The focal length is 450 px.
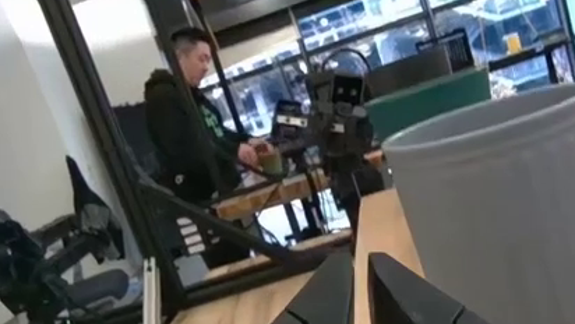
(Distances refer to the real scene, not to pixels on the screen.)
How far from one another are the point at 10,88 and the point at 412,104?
14.210 ft

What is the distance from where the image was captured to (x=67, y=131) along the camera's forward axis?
3969 mm

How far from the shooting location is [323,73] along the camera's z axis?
0.64 meters

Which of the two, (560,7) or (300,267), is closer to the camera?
(300,267)

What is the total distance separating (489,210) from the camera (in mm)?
156

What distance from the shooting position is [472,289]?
0.560 ft

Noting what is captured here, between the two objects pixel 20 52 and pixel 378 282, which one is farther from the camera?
pixel 20 52

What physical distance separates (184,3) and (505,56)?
3.41 meters

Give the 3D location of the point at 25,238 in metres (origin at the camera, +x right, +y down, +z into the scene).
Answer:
(-0.451, 0.134, 0.819)

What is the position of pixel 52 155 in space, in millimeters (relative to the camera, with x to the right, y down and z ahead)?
(-1908, -42, 3896)

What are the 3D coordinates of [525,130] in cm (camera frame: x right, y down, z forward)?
(7.9, -1.0, 14.4)

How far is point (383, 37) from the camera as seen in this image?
4790 millimetres

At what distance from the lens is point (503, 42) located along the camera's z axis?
14.940ft

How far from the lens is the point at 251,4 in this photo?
4.99 m

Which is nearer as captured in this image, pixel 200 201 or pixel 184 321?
pixel 184 321

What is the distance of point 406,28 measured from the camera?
4.74m

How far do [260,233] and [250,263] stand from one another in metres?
0.96

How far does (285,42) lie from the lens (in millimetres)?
4964

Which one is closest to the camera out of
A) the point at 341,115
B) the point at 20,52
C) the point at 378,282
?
the point at 378,282

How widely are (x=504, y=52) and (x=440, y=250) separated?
5.02m

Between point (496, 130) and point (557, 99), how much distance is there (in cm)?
6.5

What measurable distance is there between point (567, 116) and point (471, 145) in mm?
33

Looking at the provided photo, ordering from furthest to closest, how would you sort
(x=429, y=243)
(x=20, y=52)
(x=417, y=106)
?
(x=20, y=52), (x=417, y=106), (x=429, y=243)
